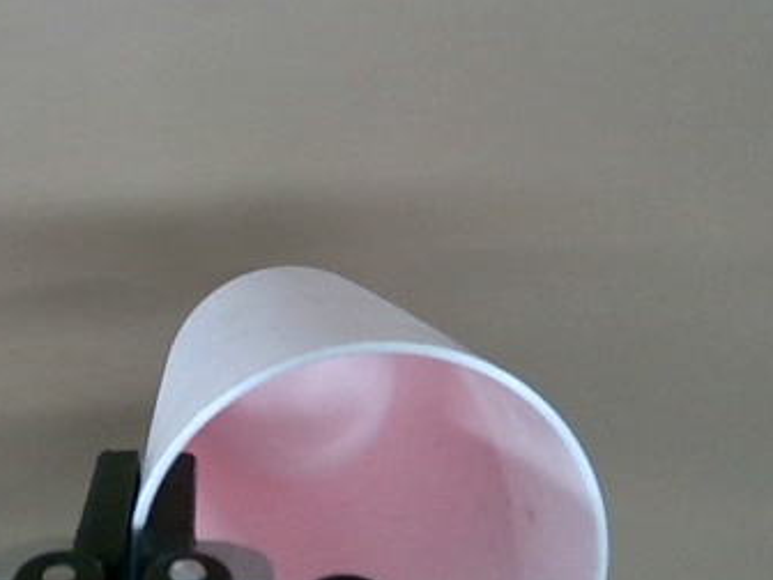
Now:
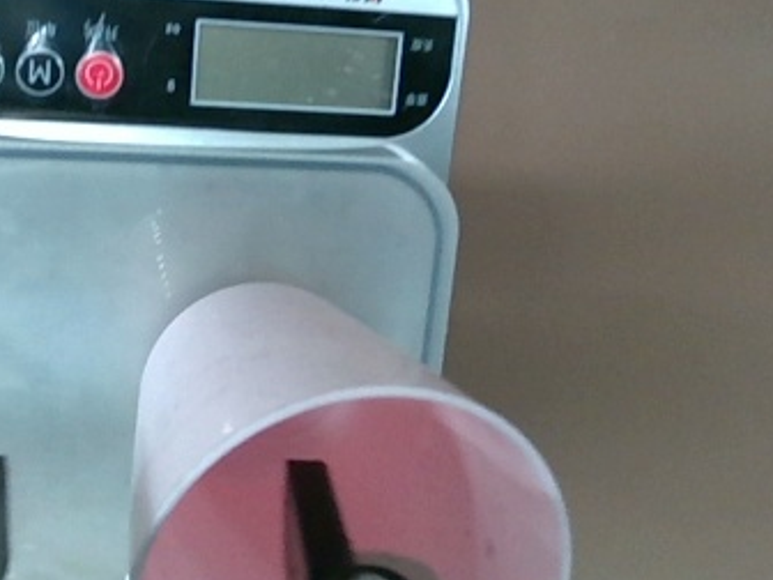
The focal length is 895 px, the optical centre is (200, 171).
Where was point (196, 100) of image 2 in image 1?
out of view
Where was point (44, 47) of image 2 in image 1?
out of view
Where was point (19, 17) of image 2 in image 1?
out of view
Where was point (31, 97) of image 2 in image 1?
out of view
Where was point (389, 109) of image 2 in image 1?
out of view
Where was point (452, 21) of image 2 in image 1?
out of view
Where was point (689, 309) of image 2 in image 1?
out of view
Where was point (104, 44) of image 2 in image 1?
out of view
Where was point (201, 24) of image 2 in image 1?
out of view
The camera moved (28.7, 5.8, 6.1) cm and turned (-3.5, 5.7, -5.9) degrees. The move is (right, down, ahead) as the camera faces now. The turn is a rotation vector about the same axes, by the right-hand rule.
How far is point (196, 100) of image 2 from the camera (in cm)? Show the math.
Same point in image 1: out of view, so can't triangulate
Estimated depth ≈ 22.5 cm
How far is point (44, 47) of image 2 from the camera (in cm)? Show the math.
Same point in image 1: out of view, so can't triangulate
Estimated depth ≈ 21.7 cm
